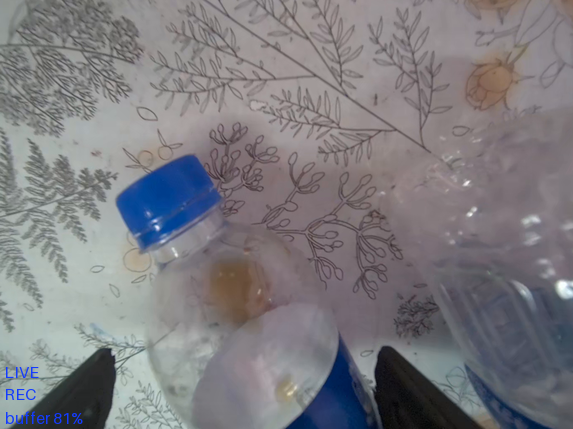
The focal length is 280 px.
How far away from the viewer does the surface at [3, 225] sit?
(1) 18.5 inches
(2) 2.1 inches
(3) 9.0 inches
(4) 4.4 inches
4
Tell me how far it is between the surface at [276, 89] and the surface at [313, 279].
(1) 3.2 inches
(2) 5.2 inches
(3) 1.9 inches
1
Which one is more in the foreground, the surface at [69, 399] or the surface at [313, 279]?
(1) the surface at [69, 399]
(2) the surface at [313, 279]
1
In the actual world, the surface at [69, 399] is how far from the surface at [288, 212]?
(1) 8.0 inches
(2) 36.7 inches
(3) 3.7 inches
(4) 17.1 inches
3
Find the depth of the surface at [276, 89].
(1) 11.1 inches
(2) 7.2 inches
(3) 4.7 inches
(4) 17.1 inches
3
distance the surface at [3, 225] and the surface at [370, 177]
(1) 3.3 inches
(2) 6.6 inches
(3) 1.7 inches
2
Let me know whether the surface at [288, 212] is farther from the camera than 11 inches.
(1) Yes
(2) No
2
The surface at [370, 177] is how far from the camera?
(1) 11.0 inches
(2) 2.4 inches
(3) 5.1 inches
3
